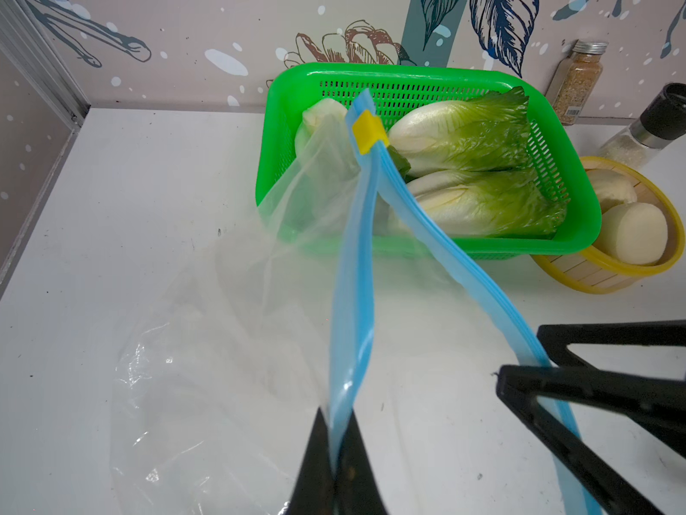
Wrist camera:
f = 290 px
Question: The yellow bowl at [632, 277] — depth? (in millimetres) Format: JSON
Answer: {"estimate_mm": 355}

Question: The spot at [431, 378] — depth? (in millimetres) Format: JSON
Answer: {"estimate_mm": 331}

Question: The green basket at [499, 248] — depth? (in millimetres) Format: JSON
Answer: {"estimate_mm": 295}

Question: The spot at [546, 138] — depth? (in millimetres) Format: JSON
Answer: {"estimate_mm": 385}

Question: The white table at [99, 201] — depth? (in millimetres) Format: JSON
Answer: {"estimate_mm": 380}

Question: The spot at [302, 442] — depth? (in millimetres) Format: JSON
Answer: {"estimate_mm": 283}

